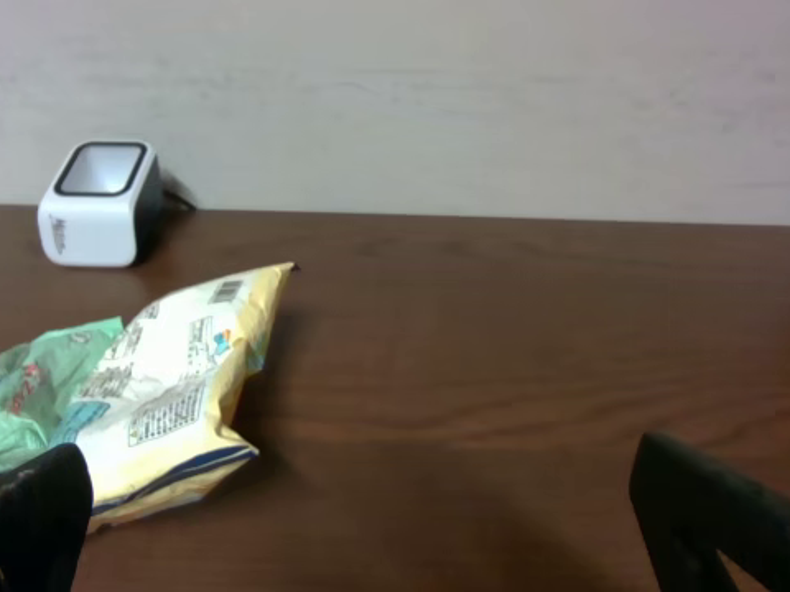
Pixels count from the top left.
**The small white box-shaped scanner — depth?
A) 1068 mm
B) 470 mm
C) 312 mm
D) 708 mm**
B

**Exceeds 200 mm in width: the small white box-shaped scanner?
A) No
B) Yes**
A

